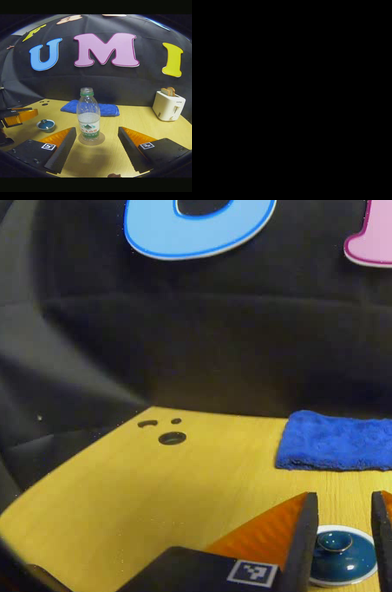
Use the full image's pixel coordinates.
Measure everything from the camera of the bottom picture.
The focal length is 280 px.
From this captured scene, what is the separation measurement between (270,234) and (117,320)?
35.3 centimetres

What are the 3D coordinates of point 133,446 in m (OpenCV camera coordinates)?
(-0.127, 0.106, 0.516)

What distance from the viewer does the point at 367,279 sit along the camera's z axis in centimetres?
31.5

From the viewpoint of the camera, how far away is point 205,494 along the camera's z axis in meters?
0.358

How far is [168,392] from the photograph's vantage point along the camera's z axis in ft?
2.031

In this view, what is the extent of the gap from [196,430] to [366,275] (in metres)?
0.448

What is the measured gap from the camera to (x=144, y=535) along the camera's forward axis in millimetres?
292

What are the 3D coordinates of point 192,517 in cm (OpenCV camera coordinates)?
(-2.1, 16.6, 31.6)

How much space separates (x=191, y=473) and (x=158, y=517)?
0.111m

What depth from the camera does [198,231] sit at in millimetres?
374

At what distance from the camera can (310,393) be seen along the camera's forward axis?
466 mm

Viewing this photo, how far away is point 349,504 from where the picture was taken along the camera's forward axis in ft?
0.906

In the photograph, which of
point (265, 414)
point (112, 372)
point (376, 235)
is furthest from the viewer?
point (112, 372)

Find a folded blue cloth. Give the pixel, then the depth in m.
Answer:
(377, 443), 0.364 m

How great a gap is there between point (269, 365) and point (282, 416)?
0.131 metres

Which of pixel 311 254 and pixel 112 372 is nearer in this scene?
pixel 311 254

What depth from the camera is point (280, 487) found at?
0.346 meters
